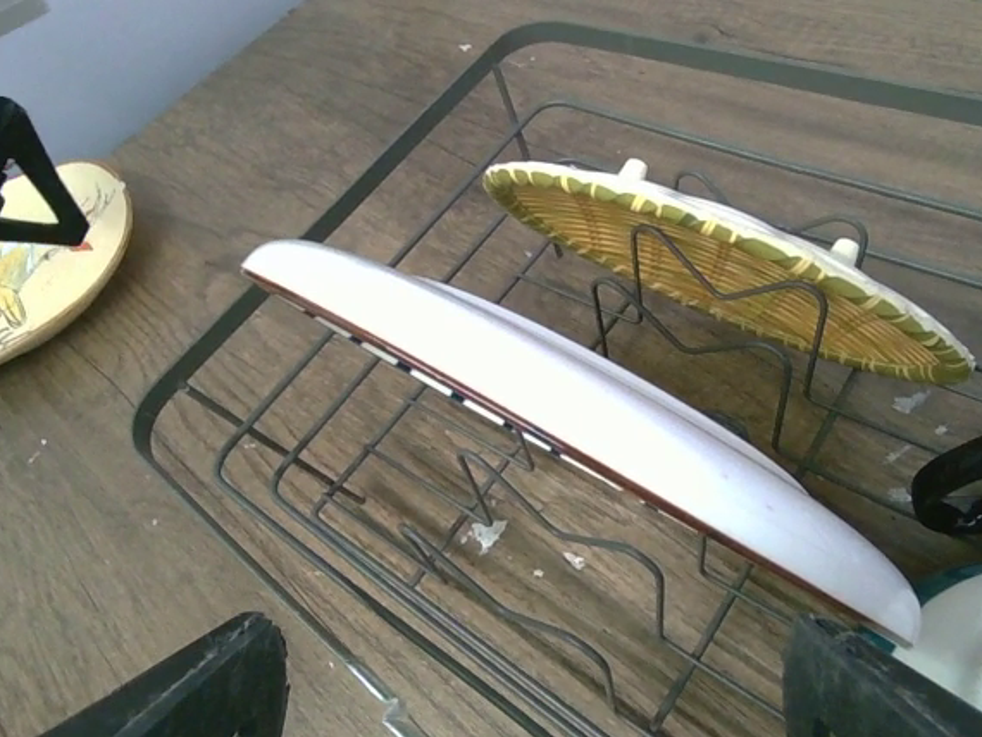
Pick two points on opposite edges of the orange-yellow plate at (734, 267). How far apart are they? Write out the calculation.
Physical size ≈ 15.3 cm
Edge pixels: (493, 166), (972, 369)
Size in the image = √((972 - 493)² + (369 - 166)²) = 520 px
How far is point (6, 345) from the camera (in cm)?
42.2
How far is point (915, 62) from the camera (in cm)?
39.7
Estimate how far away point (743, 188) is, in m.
0.377
